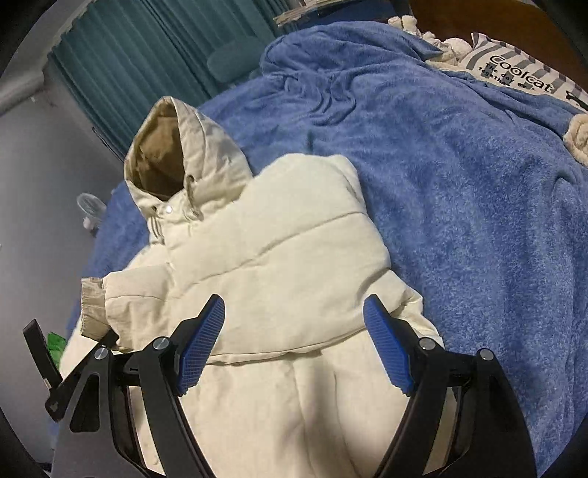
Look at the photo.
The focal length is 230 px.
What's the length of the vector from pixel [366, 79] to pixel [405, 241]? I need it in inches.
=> About 17 inches.
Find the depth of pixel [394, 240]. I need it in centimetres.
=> About 23 centimetres.
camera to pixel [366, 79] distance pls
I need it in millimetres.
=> About 420 millimetres.
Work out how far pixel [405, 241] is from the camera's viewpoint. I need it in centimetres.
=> About 22 centimetres.
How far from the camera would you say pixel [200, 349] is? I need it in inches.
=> About 3 inches.
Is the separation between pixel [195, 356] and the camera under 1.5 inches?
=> No.
